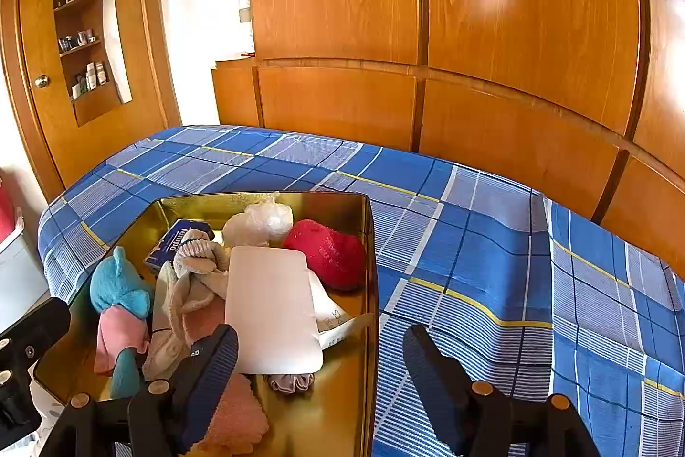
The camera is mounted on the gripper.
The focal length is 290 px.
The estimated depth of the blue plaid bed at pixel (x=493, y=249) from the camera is 30.2 cm.
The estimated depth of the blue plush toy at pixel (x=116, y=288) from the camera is 21.2 cm.
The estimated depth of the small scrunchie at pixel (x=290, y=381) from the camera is 18.6 cm.
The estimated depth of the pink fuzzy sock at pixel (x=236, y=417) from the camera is 15.9 cm.
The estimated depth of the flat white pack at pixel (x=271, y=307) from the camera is 18.3 cm.
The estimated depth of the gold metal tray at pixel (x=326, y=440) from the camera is 16.9 cm.
